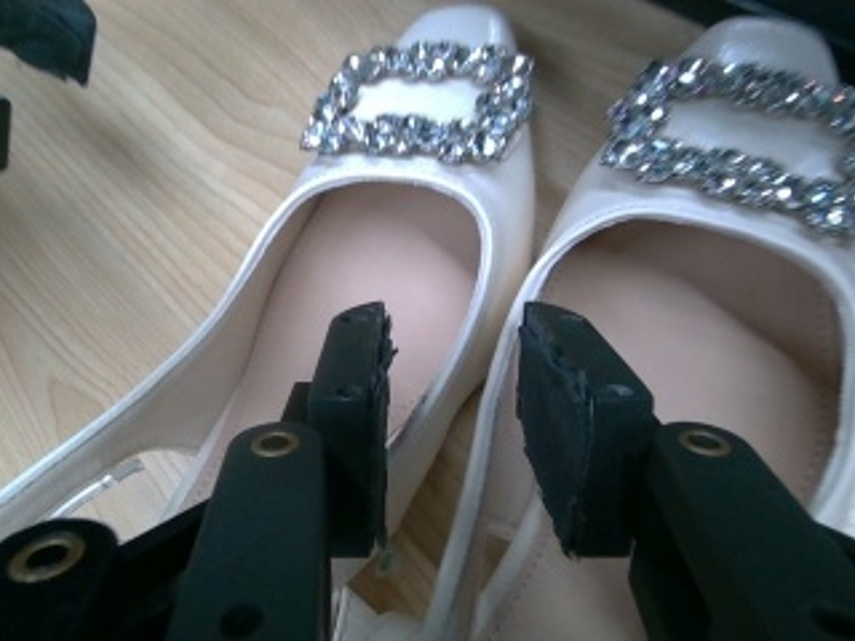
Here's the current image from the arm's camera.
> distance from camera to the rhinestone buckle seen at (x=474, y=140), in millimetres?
134 mm
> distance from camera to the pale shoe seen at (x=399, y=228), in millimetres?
164 mm
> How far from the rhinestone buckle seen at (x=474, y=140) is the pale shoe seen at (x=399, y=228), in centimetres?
4 cm
